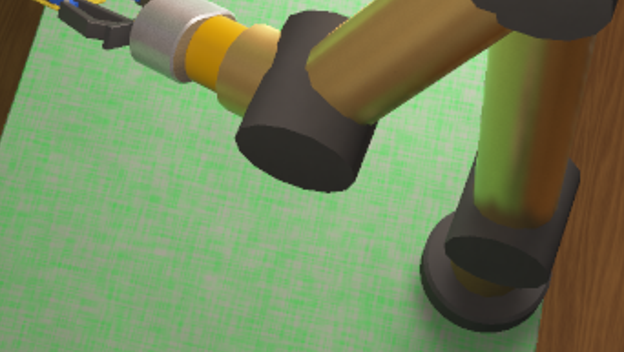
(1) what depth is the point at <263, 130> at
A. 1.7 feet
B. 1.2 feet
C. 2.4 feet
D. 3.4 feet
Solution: D.
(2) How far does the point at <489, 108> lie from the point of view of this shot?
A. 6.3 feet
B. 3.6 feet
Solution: B.
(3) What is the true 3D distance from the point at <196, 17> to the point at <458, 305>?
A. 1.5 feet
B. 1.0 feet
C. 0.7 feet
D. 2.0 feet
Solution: A.
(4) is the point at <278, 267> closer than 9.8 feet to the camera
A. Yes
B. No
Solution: A.
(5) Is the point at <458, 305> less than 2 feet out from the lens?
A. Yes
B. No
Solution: B.
